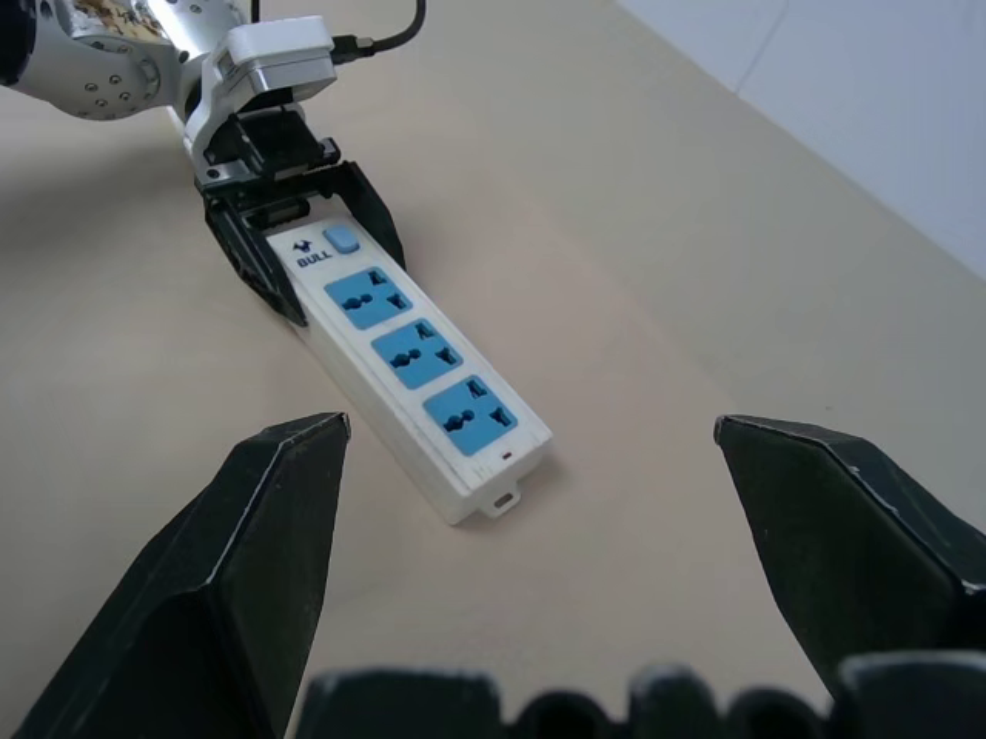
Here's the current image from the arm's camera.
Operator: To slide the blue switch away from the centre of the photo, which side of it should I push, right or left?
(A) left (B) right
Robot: (B)
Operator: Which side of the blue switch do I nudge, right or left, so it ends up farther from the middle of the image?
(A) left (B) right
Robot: (B)
